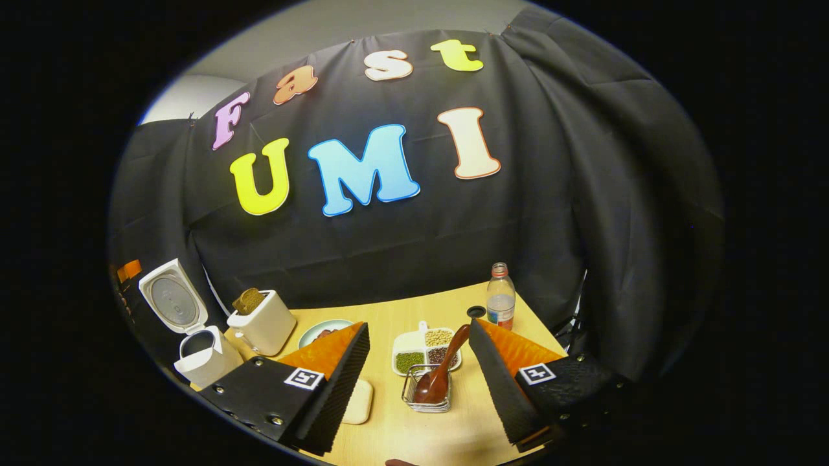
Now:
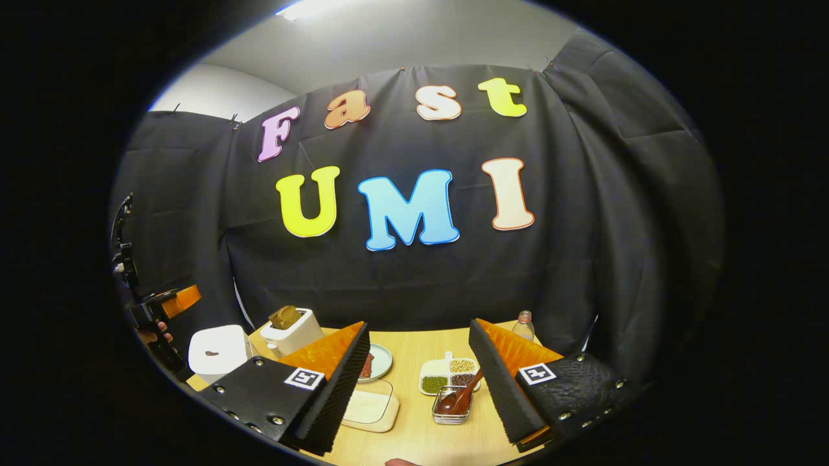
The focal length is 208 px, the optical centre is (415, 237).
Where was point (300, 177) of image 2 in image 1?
[252, 155]
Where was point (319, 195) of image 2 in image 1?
[271, 168]
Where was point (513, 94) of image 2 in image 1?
[468, 52]
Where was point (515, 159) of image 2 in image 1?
[473, 108]
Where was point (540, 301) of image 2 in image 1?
[520, 256]
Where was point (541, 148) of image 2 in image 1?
[501, 98]
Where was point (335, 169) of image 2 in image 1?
[284, 141]
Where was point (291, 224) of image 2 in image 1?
[247, 204]
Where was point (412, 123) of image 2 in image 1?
[361, 86]
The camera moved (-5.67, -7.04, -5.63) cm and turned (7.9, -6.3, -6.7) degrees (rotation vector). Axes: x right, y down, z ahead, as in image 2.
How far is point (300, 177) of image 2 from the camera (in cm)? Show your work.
Same point in image 1: (252, 155)
Lens distortion: too large to triangulate
Depth by eye: about 76.9 cm
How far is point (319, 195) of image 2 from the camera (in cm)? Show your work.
Same point in image 1: (271, 168)
Lens distortion: too large to triangulate
Depth by eye: about 77.4 cm
